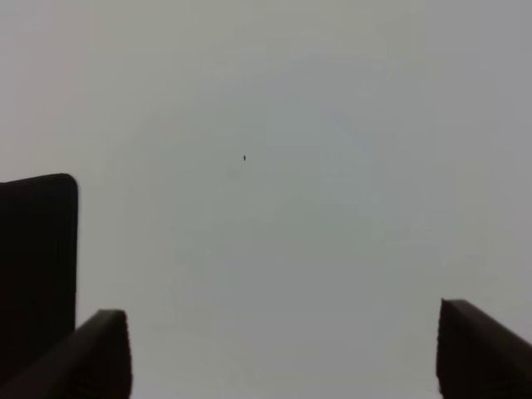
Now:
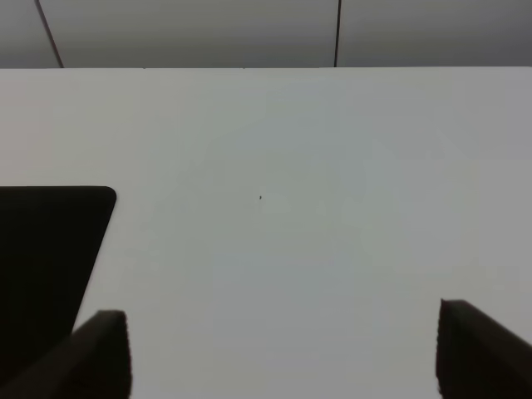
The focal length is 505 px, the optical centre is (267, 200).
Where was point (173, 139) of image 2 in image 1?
[137, 93]
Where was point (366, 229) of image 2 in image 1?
[378, 191]
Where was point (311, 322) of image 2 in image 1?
[329, 320]
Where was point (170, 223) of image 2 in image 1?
[157, 213]
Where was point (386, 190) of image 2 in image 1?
[396, 134]
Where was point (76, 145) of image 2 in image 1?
[26, 119]
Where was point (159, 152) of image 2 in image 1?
[124, 115]
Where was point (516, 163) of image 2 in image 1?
out of view
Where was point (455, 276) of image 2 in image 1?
[482, 241]
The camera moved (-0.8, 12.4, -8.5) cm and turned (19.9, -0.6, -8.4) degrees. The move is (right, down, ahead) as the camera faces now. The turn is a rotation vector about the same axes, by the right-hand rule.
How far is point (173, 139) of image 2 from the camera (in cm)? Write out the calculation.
Match in image 1: (137, 93)
Lens distortion: small
Corrected for the turn = (137, 93) rotated by (-19.9, 0.6, 8.4) degrees = (149, 253)
Disparity in y = 253 - 139 = 114 px
Pixels from centre = 253 - 200 = 53 px
Depth = (focal length × move down - pixels from centre × move ahead) / disparity = (505 × 12.4 - 53 × (-8.5)) / 114 = (6262 - (-450.5)) / 114 = 6712.5 / 114 = 58.9 cm
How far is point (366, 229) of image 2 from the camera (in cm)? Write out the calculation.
Match in image 1: (378, 191)
Lens distortion: small
Corrected for the turn = (378, 191) rotated by (-19.9, 0.6, 8.4) degrees = (377, 391)
Disparity in y = 391 - 229 = 162 px
Pixels from centre = 391 - 200 = 191 px
Depth = (focal length × move down - pixels from centre × move ahead) / disparity = (505 × 12.4 - 191 × (-8.5)) / 162 = (6262 - (-1623.5)) / 162 = 7885.5 / 162 = 48.7 cm
